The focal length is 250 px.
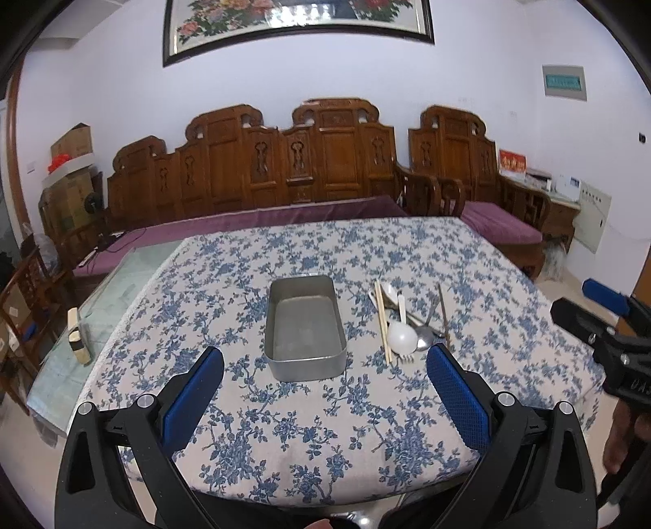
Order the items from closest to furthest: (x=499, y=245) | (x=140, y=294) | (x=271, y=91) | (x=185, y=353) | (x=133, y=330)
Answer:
(x=185, y=353) < (x=133, y=330) < (x=140, y=294) < (x=499, y=245) < (x=271, y=91)

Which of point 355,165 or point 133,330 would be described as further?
point 355,165

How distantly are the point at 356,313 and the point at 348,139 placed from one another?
4.058 ft

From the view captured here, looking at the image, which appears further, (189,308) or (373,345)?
(189,308)

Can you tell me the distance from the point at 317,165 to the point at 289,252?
90.2cm

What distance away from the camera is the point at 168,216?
4.651 ft

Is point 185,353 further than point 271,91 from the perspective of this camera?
No

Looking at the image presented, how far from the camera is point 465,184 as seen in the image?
56.16 inches

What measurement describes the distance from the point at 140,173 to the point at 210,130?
0.616 m

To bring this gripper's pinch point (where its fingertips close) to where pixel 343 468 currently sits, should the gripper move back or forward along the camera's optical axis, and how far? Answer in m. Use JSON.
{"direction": "forward", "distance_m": 0.111}

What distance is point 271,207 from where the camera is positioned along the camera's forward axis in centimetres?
140.9

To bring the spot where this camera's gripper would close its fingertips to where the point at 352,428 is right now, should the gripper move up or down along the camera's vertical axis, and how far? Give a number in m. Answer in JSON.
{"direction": "down", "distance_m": 0.167}

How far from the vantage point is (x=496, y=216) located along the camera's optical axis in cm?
115.6

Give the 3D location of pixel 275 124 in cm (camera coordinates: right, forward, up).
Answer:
(-30.1, 130.2, 92.7)

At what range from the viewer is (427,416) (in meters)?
0.289

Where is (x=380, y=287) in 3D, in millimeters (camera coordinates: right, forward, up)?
(113, 500, -21)

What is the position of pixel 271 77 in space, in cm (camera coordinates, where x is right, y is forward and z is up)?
(-32.1, 113.5, 120.4)

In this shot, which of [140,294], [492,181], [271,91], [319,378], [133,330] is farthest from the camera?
[492,181]

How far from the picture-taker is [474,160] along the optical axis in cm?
136.2

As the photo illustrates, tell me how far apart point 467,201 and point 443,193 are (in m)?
0.583

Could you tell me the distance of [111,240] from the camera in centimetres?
126.4

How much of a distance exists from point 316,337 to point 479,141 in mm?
1749

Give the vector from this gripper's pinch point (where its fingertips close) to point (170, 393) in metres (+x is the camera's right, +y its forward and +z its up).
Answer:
(-0.057, -0.058, -0.008)

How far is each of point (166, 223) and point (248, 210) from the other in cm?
63.2

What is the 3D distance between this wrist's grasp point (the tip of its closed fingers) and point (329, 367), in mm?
232

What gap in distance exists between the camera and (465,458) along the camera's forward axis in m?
0.223

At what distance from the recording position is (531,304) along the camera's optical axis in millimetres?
449
